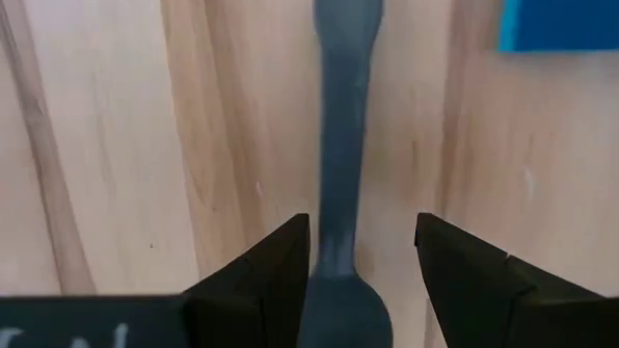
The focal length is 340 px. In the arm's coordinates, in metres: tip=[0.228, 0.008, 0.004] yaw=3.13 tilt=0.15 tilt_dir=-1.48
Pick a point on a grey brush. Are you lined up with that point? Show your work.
Grey brush: pixel (346, 160)
Going straight down, the gripper lands at: (363, 214)
Error right in the image ~ -0.006 m
Error up in the image ~ 0.021 m
Image right, in the arm's axes = (cos(yaw), sin(yaw)) = (cos(3.13), sin(3.13)) = (-1.000, 0.012)
Image up, in the arm's axes = (-sin(yaw), cos(yaw)) = (-0.012, -1.000)
Move = error right * image right + error up * image up = -0.006 * (-1.000, 0.012) + 0.021 * (-0.012, -1.000) = (0.006, -0.021) m
New position = tip + move = (0.228, 0.008) + (0.006, -0.021) = (0.234, -0.013) m
Distance to move = sqrt(0.006**2 + (-0.021)**2) = 0.022 m
Lined up (within 0.02 m)? 0.022 >= 0.02, so no
